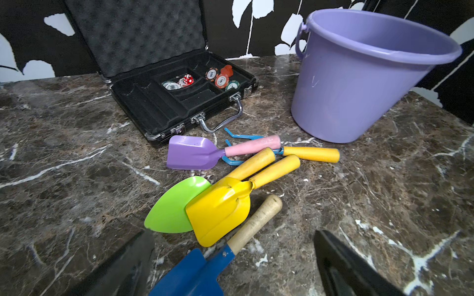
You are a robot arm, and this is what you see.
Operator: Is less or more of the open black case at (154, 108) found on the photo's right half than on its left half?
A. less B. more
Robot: A.
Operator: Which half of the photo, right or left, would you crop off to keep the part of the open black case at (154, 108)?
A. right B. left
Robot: A.
